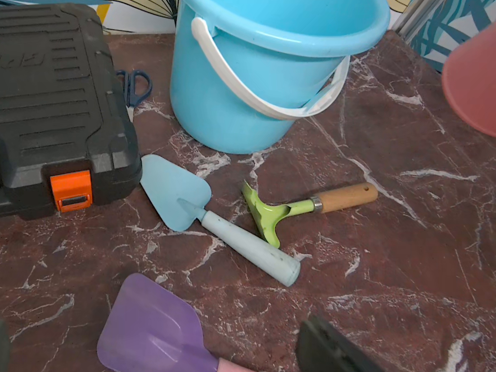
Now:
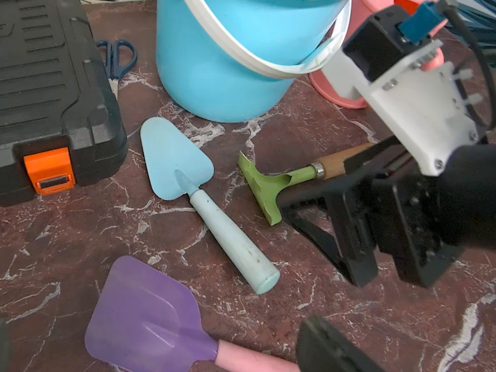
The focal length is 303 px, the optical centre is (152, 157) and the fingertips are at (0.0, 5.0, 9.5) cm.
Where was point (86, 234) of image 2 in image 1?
[99, 251]
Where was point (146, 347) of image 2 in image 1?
[152, 360]
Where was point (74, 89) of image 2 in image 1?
[97, 118]
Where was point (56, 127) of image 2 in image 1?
[81, 152]
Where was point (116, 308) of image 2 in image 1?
[125, 322]
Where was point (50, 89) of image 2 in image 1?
[76, 116]
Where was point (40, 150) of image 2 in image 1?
[65, 171]
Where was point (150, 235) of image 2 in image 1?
[158, 255]
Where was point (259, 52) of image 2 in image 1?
[265, 96]
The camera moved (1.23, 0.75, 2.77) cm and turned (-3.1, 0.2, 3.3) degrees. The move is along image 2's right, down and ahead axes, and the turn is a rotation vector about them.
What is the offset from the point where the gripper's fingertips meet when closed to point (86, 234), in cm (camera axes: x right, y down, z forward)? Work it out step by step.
In image 1: (99, 251)
Lens distortion: small
Without the rotation = (99, 251) rotated by (3.1, -0.2, -3.3) degrees = (104, 236)
Parallax in x = 104 - 86 = 18 px
Pixels from centre = 104 - 152 = -48 px
Depth = (focal length * move right - pixels from centre * move ahead) / parallax = (303 * 1.23 - (-48) * 2.77) / 18 = (372.69 - (-132.96)) / 18 = 505.65 / 18 = 28.1 cm
Right of the camera: about -6.1 cm
Down from the camera: about 6.7 cm
From the fingertips = (right, down, depth) - fingertips = (-6.1, 6.7, 28.1) - (0.0, 5.0, 9.5) = (-6.1, 1.7, 18.6) cm
Between the fingers? no
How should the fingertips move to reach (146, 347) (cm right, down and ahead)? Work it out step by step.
In image 1: (152, 360)
Lens distortion: small, but non-square pixels can throw off triangulation
Depth by eye: about 23.8 cm
Right of the camera: about -0.4 cm
Down from the camera: about 14.0 cm
From the fingertips = (right, down, depth) - fingertips = (-0.4, 14.0, 23.8) - (0.0, 5.0, 9.5) = (-0.4, 9.0, 14.3) cm
Between the fingers? no
